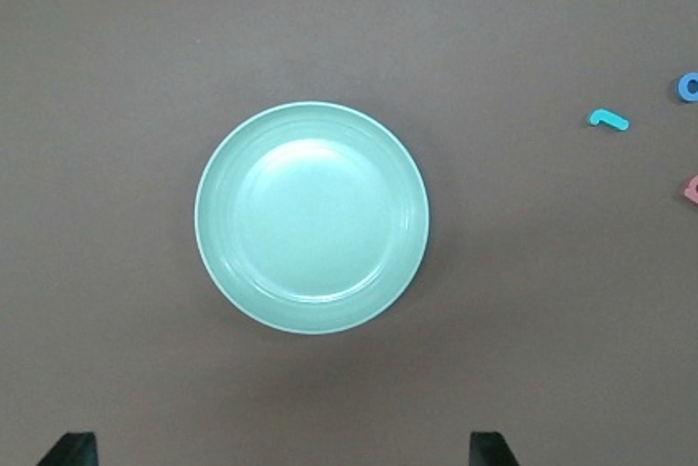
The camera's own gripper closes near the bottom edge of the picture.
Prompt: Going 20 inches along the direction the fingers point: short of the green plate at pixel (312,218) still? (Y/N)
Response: N

